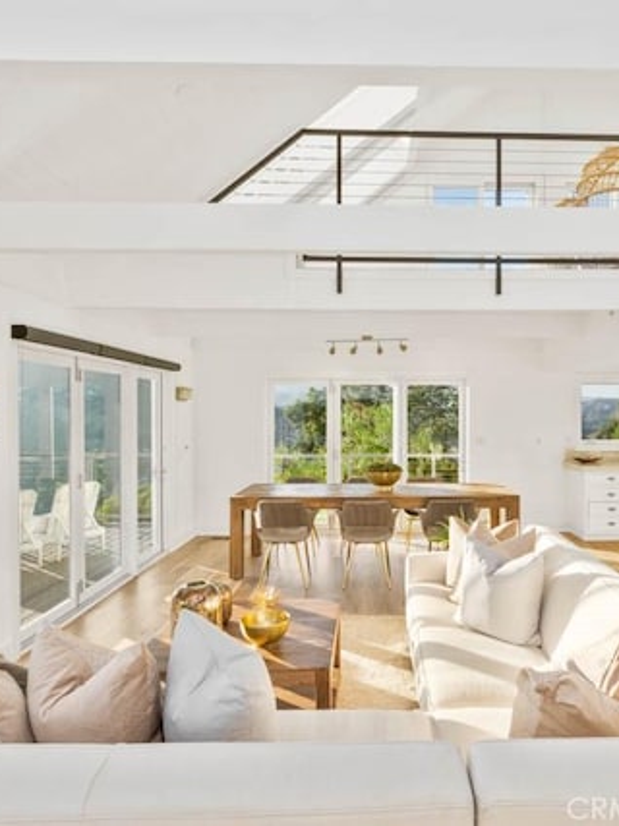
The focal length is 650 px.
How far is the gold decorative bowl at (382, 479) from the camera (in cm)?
609.4
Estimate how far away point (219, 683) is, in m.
1.698
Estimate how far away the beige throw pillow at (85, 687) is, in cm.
166.1
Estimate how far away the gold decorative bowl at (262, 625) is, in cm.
277.7
